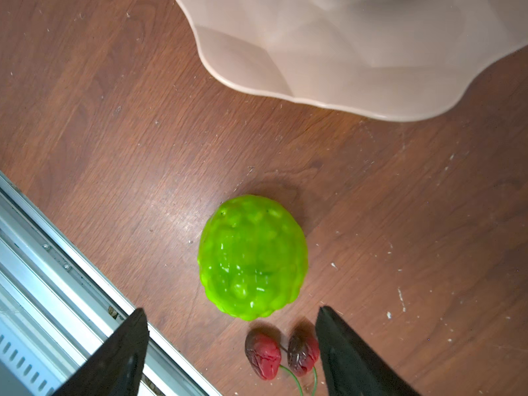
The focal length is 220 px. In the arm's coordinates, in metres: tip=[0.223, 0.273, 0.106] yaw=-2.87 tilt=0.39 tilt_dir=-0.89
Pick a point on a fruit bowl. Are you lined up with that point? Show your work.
Fruit bowl: pixel (356, 51)
Going straight down, the gripper lands at: (239, 282)
Gap right in the picture ≈ 0.072 m
Gap up in the picture ≈ 0.131 m
Picture right, in the arm's axes = (cos(yaw), sin(yaw)) = (cos(-2.87), sin(-2.87)) = (-0.963, -0.268)
Picture up, in the arm's axes = (-sin(yaw), cos(yaw)) = (0.268, -0.963)
Move = gap right × picture right + gap up × picture up = 0.072 × (-0.963, -0.268) + 0.131 × (0.268, -0.963) = (-0.034, -0.145) m
New position = tip + move = (0.223, 0.273) + (-0.034, -0.145) = (0.189, 0.128) m
Distance to move = √((-0.034)² + (-0.145)²) = 0.149 m
Lined up (within 0.02 m)? 0.149 ≥ 0.02, so no
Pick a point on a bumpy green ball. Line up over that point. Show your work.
Bumpy green ball: pixel (253, 256)
Going straight down, the gripper lands at: (239, 282)
Gap right in the picture ≈ 0.008 m
Gap up in the picture ≈ 0.012 m
Picture right, in the arm's axes = (cos(yaw), sin(yaw)) = (cos(-2.87), sin(-2.87)) = (-0.963, -0.268)
Picture up, in the arm's axes = (-sin(yaw), cos(yaw)) = (0.268, -0.963)
Move = gap right × picture right + gap up × picture up = 0.008 × (-0.963, -0.268) + 0.012 × (0.268, -0.963) = (-0.004, -0.014) m
New position = tip + move = (0.223, 0.273) + (-0.004, -0.014) = (0.219, 0.259) m
Distance to move = √((-0.004)² + (-0.014)²) = 0.015 m
Lined up to begin with (within 0.02 m)? 0.015 < 0.02, so yes
